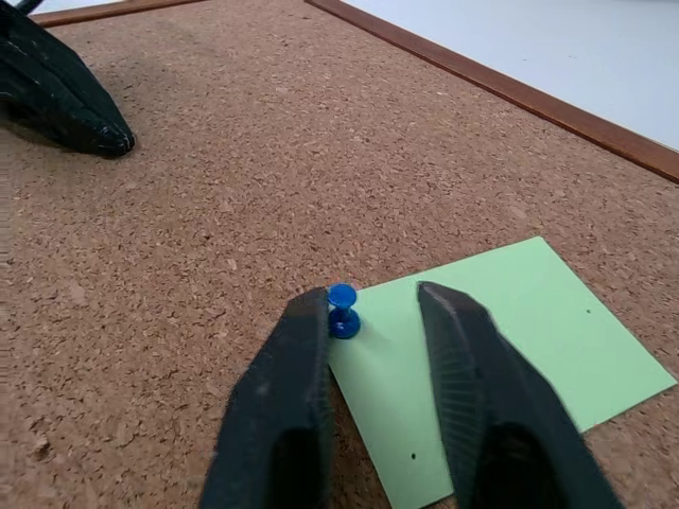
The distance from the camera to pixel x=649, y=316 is 0.112 m.
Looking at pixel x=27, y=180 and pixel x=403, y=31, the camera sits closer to pixel x=27, y=180.
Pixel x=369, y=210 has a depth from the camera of 0.138 m.
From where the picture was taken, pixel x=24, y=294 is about 0.110 m away.
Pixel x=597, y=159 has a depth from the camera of 0.164 m.
